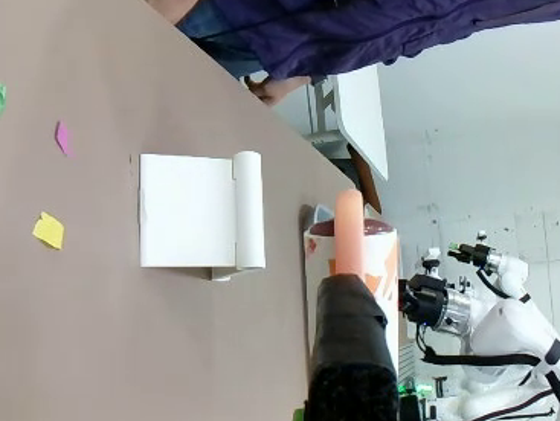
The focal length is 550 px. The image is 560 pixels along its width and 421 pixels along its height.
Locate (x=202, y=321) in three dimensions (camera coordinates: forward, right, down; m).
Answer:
(0.557, -0.080, 0.112)

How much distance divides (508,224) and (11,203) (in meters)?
3.770

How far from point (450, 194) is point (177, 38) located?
356.3cm

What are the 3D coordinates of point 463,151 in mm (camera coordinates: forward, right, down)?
(3892, 1328, -444)

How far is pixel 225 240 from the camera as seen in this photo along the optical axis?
49.9 cm

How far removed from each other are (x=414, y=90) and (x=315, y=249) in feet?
9.688

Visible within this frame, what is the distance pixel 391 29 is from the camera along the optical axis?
2.474 feet

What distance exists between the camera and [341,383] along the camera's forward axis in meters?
0.105

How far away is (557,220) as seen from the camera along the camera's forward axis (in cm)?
352.4

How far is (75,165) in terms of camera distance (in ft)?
1.338

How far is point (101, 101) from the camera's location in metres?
0.446

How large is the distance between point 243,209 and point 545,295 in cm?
353.9

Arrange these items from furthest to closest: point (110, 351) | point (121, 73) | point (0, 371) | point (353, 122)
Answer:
point (353, 122)
point (121, 73)
point (110, 351)
point (0, 371)

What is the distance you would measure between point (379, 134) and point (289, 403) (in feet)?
3.875

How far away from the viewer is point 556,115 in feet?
11.746

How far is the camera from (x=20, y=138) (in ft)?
1.163

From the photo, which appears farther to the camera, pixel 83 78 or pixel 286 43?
pixel 286 43

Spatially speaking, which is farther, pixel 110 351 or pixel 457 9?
pixel 457 9

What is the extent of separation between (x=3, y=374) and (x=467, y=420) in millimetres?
1960

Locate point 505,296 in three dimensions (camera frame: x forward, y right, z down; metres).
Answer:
(2.067, 0.899, 0.334)

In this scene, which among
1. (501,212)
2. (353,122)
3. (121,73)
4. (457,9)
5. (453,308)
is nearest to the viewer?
(121,73)

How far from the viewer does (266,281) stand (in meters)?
0.730

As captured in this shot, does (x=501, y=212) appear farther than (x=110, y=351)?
Yes
